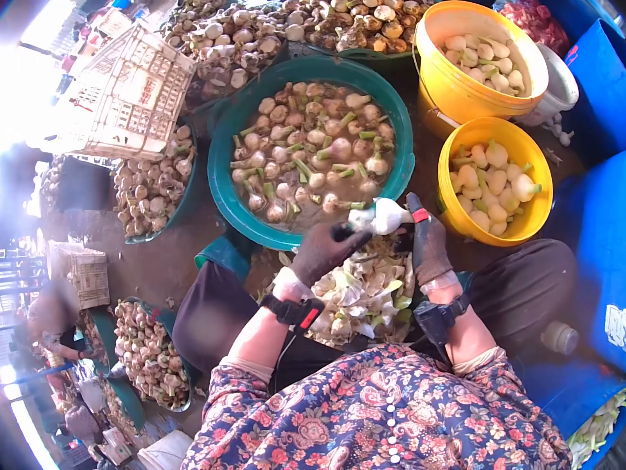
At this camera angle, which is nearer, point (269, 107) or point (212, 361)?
point (212, 361)

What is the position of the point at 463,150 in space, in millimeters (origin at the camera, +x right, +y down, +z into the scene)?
(362, -209, 479)

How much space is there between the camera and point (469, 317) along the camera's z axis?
11.39 inches

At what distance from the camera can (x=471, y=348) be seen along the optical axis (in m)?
0.275

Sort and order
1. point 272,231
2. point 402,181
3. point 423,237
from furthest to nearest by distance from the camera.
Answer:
point 272,231 > point 402,181 > point 423,237

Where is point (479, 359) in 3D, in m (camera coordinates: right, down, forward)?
(0.245, 0.185, 0.260)

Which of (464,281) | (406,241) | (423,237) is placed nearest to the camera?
(423,237)

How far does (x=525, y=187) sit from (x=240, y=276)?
697mm

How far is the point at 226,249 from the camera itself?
1.991 ft

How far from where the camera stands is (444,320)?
0.290 m

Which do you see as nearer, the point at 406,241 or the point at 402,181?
the point at 406,241

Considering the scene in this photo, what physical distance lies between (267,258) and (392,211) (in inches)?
19.64

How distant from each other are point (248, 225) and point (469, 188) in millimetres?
561

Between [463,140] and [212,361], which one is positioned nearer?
[212,361]

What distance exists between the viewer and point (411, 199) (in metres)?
0.348

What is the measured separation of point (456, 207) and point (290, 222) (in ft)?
1.306

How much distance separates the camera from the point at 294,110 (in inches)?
24.57

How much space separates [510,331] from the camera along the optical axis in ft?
0.919

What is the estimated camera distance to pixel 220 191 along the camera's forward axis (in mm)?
646

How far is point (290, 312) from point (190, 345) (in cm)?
23.4

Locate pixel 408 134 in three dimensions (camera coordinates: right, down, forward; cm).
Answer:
(22.0, -23.8, 50.1)

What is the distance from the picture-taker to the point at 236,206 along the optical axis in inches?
25.31

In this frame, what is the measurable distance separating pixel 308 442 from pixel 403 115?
62.8 cm
